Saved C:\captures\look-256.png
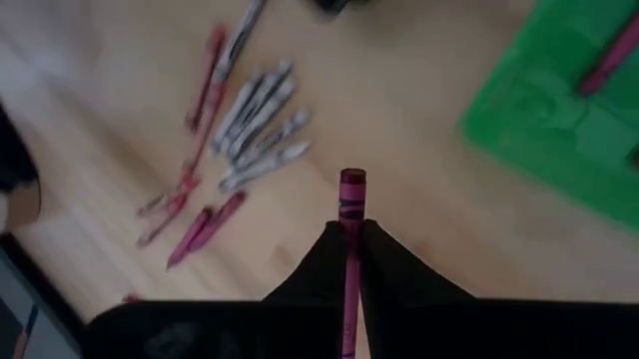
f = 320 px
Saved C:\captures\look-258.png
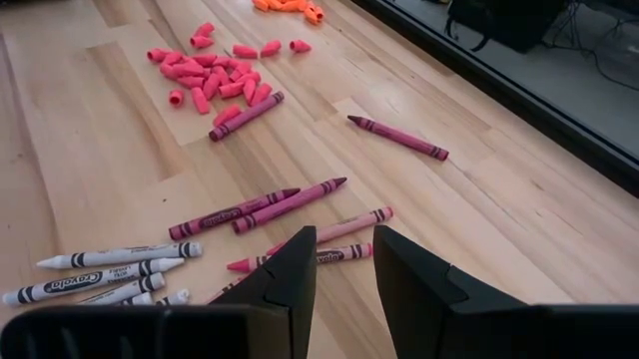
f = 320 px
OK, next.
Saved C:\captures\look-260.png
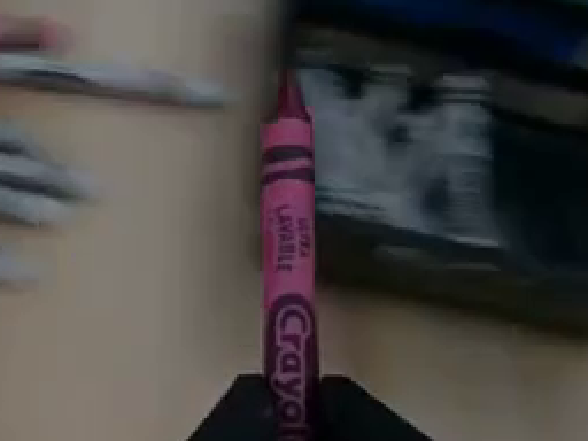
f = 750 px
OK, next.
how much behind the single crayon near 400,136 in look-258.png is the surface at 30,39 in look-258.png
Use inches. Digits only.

1.9

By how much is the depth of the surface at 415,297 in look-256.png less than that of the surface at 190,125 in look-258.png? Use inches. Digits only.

8.3

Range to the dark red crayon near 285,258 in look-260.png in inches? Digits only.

4.3

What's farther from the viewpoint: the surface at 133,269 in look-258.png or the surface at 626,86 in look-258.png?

surface at 626,86 in look-258.png

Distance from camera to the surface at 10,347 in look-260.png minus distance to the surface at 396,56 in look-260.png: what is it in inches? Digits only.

-3.0

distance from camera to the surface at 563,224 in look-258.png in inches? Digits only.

9.5

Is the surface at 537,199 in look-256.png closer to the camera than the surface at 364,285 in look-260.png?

yes

